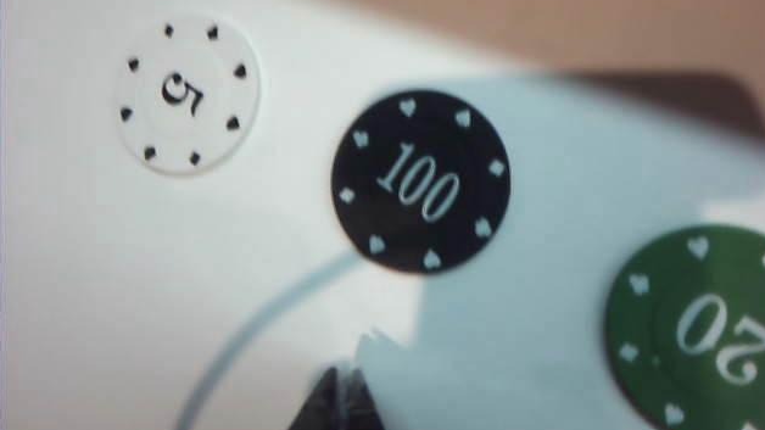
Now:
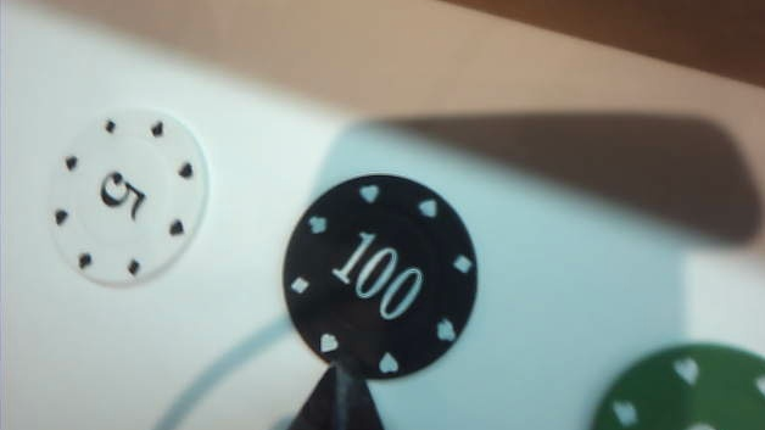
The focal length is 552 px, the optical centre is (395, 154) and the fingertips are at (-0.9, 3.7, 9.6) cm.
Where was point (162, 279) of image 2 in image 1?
[220, 170]
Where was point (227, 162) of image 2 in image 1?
[278, 67]
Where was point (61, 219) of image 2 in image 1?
[126, 116]
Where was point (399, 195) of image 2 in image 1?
[436, 108]
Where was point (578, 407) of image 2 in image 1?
[595, 283]
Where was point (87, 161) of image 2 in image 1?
[147, 63]
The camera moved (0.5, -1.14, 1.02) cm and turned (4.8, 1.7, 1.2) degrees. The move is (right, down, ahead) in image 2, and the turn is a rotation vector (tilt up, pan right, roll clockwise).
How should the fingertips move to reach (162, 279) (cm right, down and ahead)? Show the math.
Same point in image 1: (220, 170)
Lens distortion: small
Corrected for the turn = (220, 170) rotated by (-4.8, -1.7, -1.2) degrees = (201, 221)
Disparity in y = 221 - 279 = -58 px
Pixels from centre = 221 - 154 = 67 px
Depth = (focal length * move down - pixels from centre * move ahead) / disparity = (552 * (-1.14) - 67 * 1.02) / (-58) = (-629.28 - 68.34) / (-58) = -697.62 / (-58) = 12.0 cm
Right of the camera = (x - centre x) * depth / focal length = (162 - 395) * 12.0 / 552 = -5.1 cm
Down from the camera = (y - centre y) * depth / focal length = (279 - 154) * 12.0 / 552 = 2.7 cm
Offset = (right, down, depth) - fingertips = (-5.1, 2.7, 12.0) - (-0.9, 3.7, 9.6) = (-4.2, -1.0, 2.4) cm
If I closed now, would that point be between the fingertips? no
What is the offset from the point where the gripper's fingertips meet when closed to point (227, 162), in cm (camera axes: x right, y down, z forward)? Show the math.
Same point in image 1: (278, 67)
Lens distortion: small
Corrected for the turn = (278, 67) rotated by (-4.8, -1.7, -1.2) degrees = (261, 116)
Disparity in y = 116 - 162 = -46 px
Pixels from centre = 116 - 154 = -38 px
Depth = (focal length * move down - pixels from centre * move ahead) / disparity = (552 * (-1.14) - (-38) * 1.02) / (-46) = (-629.28 - (-38.76)) / (-46) = -590.52 / (-46) = 12.8 cm
Right of the camera = (x - centre x) * depth / focal length = (227 - 395) * 12.8 / 552 = -3.9 cm
Down from the camera = (y - centre y) * depth / focal length = (162 - 154) * 12.8 / 552 = 0.2 cm
Offset = (right, down, depth) - fingertips = (-3.9, 0.2, 12.8) - (-0.9, 3.7, 9.6) = (-3.0, -3.5, 3.2) cm
If I closed now, would that point be between the fingertips? no
